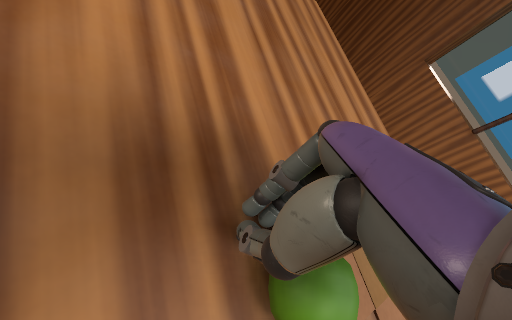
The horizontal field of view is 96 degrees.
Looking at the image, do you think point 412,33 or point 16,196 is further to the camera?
point 412,33

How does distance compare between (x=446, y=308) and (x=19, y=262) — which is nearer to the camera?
(x=446, y=308)

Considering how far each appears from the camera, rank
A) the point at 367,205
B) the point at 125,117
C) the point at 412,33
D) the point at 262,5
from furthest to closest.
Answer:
the point at 412,33, the point at 262,5, the point at 125,117, the point at 367,205

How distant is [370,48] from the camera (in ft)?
6.620

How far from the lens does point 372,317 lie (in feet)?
0.695

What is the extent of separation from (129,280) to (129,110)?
109 millimetres

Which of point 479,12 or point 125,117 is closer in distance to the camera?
point 125,117

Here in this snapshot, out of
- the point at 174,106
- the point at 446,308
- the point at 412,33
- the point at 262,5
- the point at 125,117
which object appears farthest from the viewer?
the point at 412,33

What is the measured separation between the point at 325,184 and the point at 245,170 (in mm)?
122

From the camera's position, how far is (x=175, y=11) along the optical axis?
24.1 centimetres

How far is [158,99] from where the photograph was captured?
0.597 feet

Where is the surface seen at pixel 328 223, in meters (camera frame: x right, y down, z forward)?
(0.025, 0.022, 0.079)

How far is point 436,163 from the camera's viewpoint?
73 mm

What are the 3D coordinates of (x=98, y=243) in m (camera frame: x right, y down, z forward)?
(-0.083, 0.044, 0.122)

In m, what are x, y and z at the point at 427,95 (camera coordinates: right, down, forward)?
(1.268, -0.477, 1.716)

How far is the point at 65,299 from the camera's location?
10.6 cm

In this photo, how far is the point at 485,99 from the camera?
6.027 feet

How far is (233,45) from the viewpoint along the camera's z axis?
27.5cm

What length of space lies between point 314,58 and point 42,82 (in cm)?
36.9

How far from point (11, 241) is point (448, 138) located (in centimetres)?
212.3

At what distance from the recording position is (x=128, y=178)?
14.4 cm

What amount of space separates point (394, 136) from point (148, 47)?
209.6 centimetres

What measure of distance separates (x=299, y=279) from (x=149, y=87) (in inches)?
6.82
